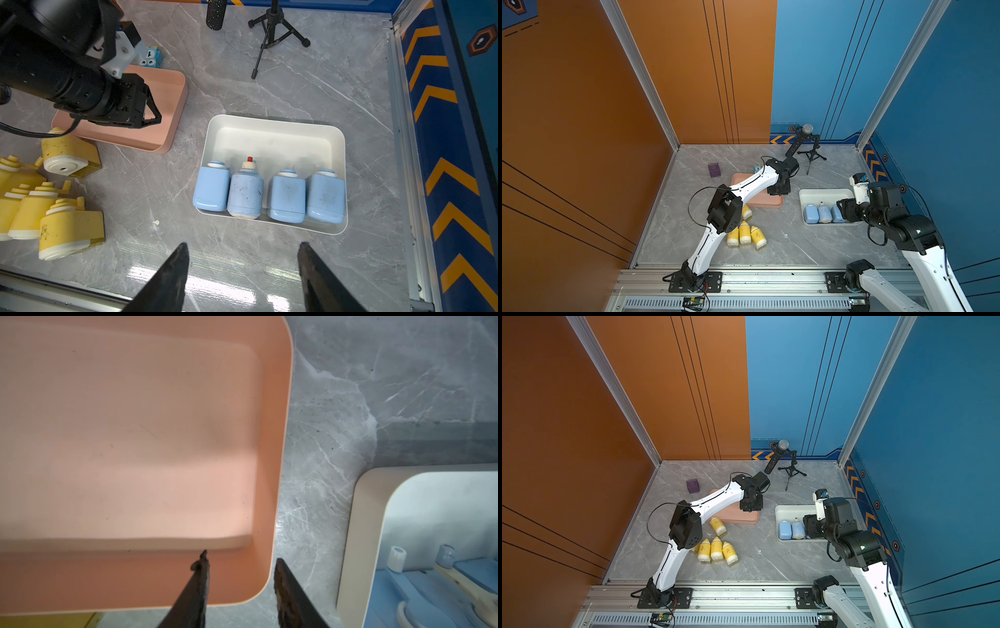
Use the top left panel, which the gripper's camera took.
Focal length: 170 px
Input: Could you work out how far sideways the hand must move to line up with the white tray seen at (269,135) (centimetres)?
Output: right 5.4
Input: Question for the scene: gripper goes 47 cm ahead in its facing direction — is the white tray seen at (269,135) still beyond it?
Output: No
